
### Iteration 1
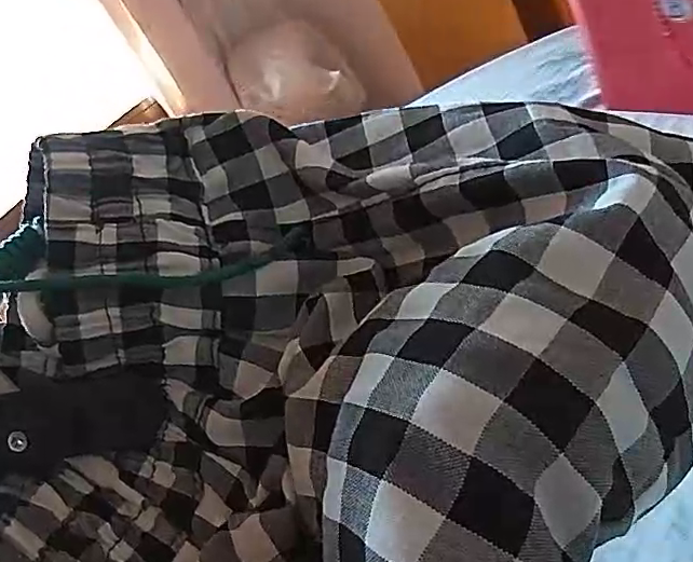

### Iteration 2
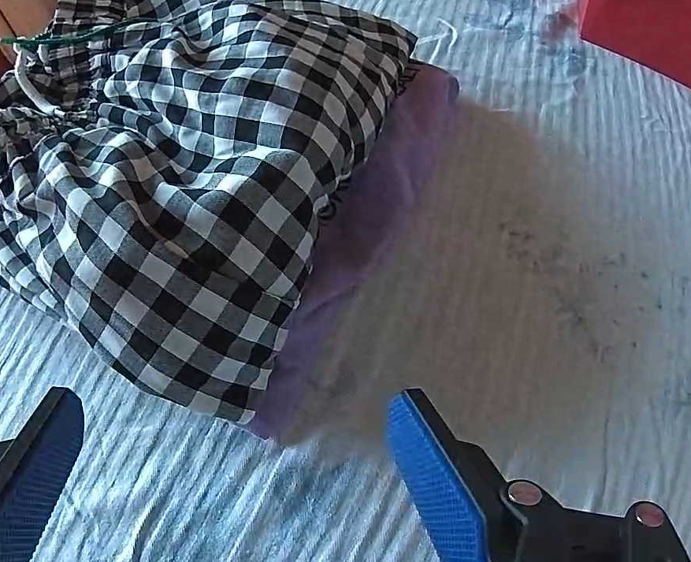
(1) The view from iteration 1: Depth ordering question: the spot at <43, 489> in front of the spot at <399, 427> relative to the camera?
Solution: no
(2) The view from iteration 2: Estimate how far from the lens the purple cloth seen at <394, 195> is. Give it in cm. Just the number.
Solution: 23.2
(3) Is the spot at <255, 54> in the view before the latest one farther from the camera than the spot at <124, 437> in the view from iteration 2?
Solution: yes
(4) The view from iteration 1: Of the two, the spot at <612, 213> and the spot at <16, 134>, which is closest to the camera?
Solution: spot at <612, 213>
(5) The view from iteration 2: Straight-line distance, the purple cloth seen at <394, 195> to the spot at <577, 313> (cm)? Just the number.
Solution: 10.5
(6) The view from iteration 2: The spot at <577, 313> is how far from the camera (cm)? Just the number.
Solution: 20.9
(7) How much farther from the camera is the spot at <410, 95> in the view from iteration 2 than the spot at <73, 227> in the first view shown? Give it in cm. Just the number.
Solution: 10.6
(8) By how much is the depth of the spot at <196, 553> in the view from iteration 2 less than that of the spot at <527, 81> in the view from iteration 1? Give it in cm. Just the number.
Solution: 41.6
